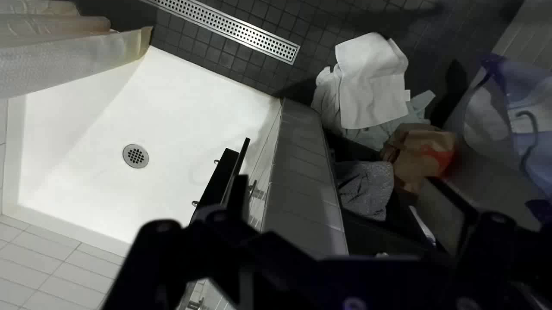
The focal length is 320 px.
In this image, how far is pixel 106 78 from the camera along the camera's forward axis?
3.973 feet

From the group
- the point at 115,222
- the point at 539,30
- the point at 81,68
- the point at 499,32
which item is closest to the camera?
the point at 81,68

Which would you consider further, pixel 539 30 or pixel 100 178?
pixel 100 178

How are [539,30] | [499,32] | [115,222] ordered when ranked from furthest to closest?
1. [115,222]
2. [499,32]
3. [539,30]

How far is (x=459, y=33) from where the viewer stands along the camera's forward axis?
1.090m

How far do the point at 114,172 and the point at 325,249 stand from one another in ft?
3.967

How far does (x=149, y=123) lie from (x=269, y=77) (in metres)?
0.521

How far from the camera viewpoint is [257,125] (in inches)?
49.39

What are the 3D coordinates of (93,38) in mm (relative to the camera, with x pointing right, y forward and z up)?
(-469, 813, 301)

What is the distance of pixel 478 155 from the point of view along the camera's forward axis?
87.3 centimetres

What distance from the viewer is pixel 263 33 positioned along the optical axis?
1.105 metres

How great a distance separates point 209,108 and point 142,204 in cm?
57.7

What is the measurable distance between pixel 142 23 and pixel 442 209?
1.221 metres

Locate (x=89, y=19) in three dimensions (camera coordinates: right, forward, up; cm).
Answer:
(-58.7, 99.3, 42.6)

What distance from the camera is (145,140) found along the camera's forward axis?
131.1cm

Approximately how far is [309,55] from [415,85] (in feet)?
1.340

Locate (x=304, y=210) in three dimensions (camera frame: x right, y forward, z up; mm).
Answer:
(49, 540, -95)

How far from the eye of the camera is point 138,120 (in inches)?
50.26

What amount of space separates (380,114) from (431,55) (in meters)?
0.276

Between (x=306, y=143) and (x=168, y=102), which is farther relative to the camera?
(x=168, y=102)

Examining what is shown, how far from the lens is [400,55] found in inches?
42.90

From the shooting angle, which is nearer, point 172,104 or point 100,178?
point 172,104

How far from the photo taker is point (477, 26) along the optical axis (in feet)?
3.532
